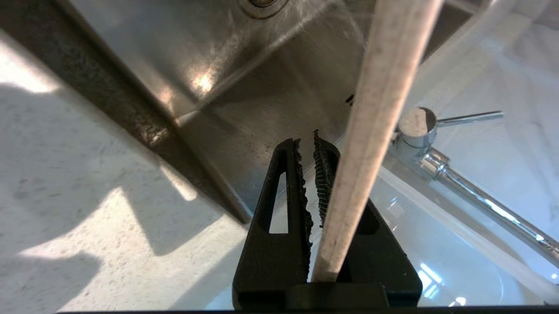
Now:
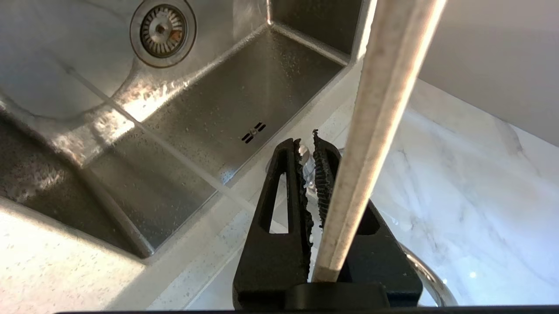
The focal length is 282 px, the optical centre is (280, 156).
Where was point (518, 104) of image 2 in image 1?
out of view
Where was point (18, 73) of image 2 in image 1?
[131, 20]
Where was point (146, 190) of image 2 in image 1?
[243, 153]
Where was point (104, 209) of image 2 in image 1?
[203, 169]
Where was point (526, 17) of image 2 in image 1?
out of view
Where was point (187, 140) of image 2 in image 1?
[284, 101]
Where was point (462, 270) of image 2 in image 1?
out of view
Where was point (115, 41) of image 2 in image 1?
out of view
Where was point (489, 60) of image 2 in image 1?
out of view
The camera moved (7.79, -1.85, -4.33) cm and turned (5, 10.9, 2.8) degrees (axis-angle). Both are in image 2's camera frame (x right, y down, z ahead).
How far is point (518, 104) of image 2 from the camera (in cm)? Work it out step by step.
Match in image 1: out of view, so can't triangulate
Estimated depth ≈ 59.6 cm
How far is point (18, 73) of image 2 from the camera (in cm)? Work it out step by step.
Match in image 1: (131, 20)
Lens distortion: small
Corrected for the turn = (131, 20) rotated by (-5, -10.9, -2.8) degrees = (55, 43)
Disparity in x = 55 − 18 = 37 px
Pixels from centre = 55 − 280 = -225 px
Depth = (focal length × move right − pixels from centre × move ahead) / disparity = (282 × 7.79 − (-225) × (-4.33)) / 37 = (2196.78 − 974.25) / 37 = 1222.53 / 37 = 33.0 cm
